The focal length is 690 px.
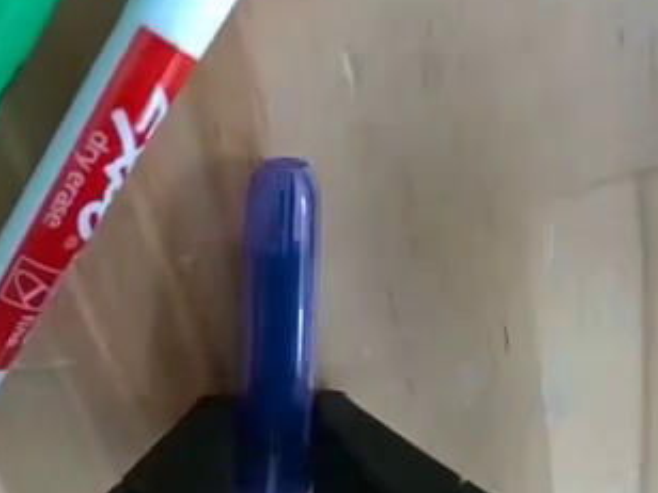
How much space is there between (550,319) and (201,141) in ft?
0.171

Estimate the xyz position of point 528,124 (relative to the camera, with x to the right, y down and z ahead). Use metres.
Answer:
(0.023, -0.014, 0.089)

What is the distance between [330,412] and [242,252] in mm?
25

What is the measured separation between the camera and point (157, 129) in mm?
77

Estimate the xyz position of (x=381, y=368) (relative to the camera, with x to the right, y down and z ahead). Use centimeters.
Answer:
(0.7, 1.6, 9.3)

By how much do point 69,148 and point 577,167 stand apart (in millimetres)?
61

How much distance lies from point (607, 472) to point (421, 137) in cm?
6.0

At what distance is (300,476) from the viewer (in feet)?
0.300

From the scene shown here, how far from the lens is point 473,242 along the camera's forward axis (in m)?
0.091

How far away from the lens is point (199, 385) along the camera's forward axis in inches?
3.48

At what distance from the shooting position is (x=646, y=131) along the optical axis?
0.093 metres

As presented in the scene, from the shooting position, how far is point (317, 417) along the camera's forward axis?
0.302 feet

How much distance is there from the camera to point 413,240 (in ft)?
0.293

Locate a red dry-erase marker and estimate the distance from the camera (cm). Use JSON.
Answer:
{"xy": [73, 195], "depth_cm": 7.2}

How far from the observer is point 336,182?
8.5cm

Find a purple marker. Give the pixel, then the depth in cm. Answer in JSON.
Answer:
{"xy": [276, 323], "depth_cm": 8.5}
